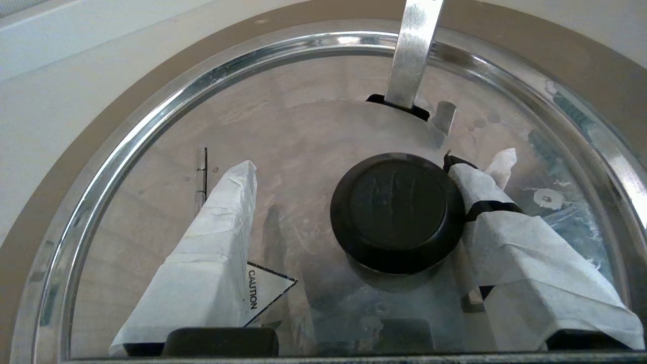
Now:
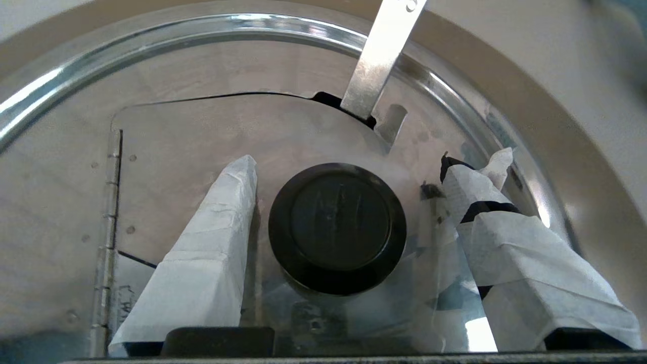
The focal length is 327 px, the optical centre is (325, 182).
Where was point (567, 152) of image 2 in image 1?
[632, 111]
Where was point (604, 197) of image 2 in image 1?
out of view
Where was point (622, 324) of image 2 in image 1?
on the gripper
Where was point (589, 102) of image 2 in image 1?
out of view
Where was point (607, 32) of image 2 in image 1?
out of view
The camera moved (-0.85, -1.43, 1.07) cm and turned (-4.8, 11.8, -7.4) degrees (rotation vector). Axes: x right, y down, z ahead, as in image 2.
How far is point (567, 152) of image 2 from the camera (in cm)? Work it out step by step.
Match in image 1: (632, 111)
Lens distortion: small
Corrected for the turn = (632, 111) rotated by (4.8, -11.8, 7.4) degrees = (535, 126)
Disparity in x = 535 - 567 = -32 px
Pixels from centre = 535 - 325 = 210 px
Depth = (focal length * move right - pixels from centre * move ahead) / disparity = (327 * (-0.85) - 210 * 1.07) / (-32) = (-277.95 - 224.7) / (-32) = -502.65 / (-32) = 15.7 cm
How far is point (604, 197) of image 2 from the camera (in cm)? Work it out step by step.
Match in image 1: out of view, so can't triangulate
Depth ~ 14.5 cm
